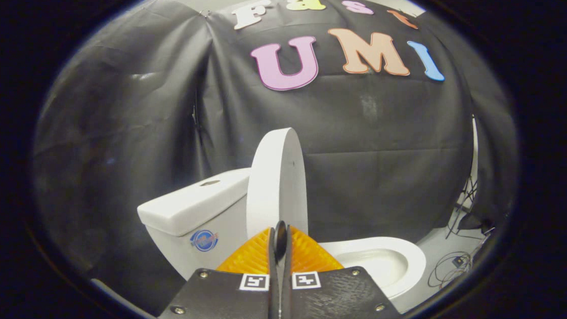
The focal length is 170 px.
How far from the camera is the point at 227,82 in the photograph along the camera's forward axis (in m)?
0.67

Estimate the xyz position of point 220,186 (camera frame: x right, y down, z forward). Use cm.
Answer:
(-10.2, 5.0, 25.2)

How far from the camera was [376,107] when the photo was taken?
1.867 ft

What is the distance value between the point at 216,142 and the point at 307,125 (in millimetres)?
372

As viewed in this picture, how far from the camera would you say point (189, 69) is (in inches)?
20.34

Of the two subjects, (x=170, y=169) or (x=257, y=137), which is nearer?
(x=170, y=169)

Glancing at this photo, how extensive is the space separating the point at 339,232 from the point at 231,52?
3.789ft

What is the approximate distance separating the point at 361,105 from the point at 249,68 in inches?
21.19

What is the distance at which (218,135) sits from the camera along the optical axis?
0.63 metres

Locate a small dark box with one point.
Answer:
(458, 261)

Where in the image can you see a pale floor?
(435,243)

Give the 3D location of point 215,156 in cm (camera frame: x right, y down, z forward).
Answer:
(-27.0, -1.7, 61.8)

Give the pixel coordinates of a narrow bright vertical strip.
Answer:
[475, 150]

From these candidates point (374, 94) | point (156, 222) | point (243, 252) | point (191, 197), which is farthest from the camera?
point (374, 94)

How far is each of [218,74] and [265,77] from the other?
0.761ft

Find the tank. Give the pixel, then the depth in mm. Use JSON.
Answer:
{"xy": [190, 211], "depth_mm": 165}

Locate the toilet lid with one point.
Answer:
(276,181)

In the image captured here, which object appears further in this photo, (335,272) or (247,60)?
(247,60)

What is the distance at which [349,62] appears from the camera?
21.20 inches

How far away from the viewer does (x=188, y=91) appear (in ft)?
1.75

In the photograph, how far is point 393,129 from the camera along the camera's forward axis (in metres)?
0.56

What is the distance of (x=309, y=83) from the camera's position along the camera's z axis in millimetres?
617
